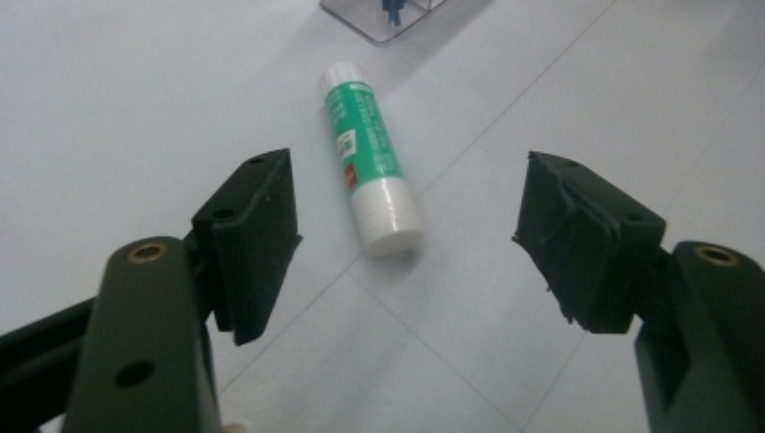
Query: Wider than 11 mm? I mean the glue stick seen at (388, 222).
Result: Yes
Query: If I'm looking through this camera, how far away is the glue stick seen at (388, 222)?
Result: Around 15.5 cm.
